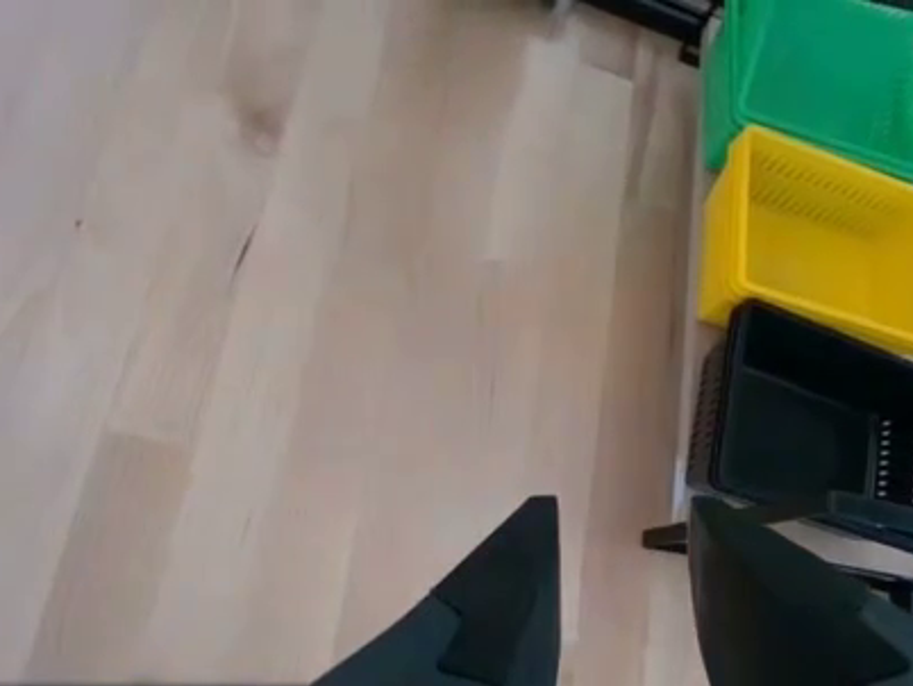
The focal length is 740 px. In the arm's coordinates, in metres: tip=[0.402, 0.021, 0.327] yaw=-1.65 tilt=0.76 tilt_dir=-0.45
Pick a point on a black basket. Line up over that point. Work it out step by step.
Black basket: pixel (823, 416)
Spot straight below the gripper: (357, 622)
Gap right in the image: about 0.290 m
Gap up in the image: about 0.136 m
Image right, in the arm's axes = (cos(yaw), sin(yaw)) = (cos(-1.65), sin(-1.65)) = (-0.079, -0.997)
Image up, in the arm's axes = (-sin(yaw), cos(yaw)) = (0.997, -0.079)
Move = gap right * image right + gap up * image up = 0.290 * (-0.079, -0.997) + 0.136 * (0.997, -0.079) = (0.113, -0.300) m
New position = tip + move = (0.402, 0.021) + (0.113, -0.300) = (0.515, -0.279) m
Distance to move = sqrt(0.113^2 + (-0.300)^2) = 0.321 m
Lined up before moving (within 0.02 m)? 0.321 >= 0.02, so no
